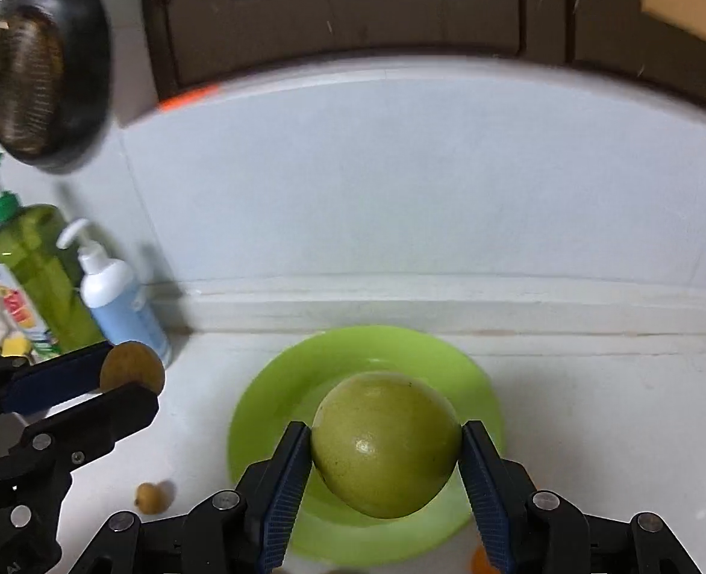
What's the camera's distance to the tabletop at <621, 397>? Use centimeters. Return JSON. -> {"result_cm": 27.3}
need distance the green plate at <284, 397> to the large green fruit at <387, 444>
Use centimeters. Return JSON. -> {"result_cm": 23.5}
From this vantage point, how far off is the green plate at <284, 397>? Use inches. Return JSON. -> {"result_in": 12.4}
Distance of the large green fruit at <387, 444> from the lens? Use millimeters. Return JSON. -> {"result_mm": 96}
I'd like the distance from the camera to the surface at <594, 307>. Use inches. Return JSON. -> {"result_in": 12.6}
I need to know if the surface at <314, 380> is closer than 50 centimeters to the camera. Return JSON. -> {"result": true}
